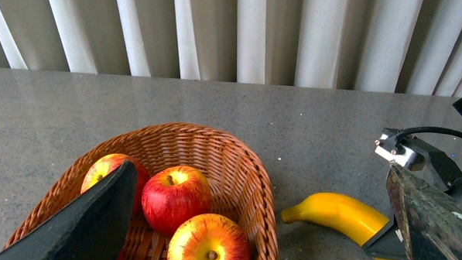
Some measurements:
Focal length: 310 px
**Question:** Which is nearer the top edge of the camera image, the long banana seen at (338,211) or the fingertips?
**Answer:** the fingertips

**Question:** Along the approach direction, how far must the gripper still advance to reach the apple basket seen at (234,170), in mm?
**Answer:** 221 mm

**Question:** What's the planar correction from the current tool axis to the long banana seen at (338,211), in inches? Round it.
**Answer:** 5 in to the right / 8 in down

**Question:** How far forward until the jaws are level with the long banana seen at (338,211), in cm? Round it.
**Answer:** 17 cm

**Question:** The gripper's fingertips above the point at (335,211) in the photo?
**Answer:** yes

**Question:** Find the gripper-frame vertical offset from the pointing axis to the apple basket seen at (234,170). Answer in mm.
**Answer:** 194 mm down

